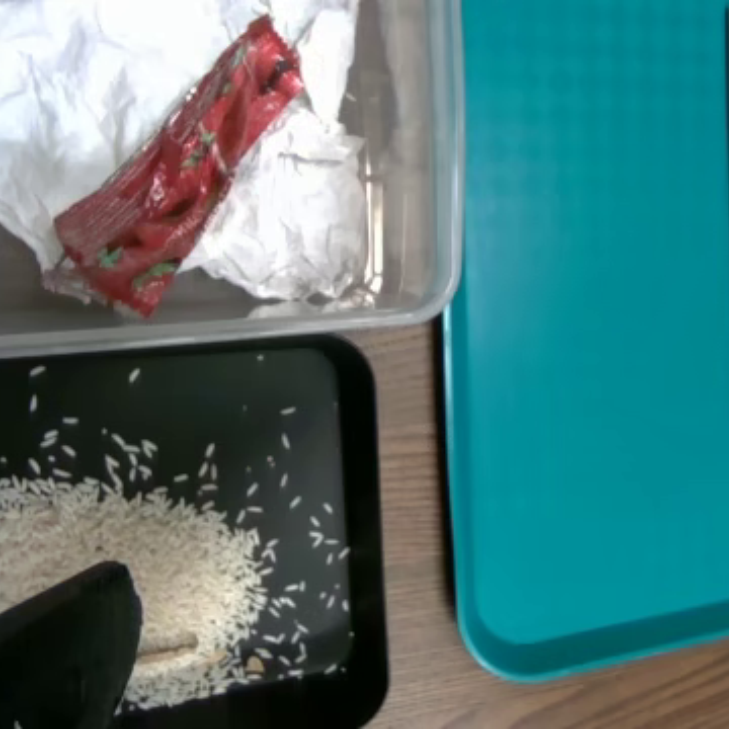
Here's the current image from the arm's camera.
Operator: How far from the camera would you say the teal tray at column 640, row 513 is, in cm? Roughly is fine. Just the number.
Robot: 39
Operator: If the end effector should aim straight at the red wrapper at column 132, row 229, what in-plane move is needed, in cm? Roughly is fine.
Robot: left by 12; up by 1
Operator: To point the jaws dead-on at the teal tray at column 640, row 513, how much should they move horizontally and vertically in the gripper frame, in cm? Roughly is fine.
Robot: right by 11; down by 18
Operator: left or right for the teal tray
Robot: right
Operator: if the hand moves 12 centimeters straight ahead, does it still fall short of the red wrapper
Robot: Yes.
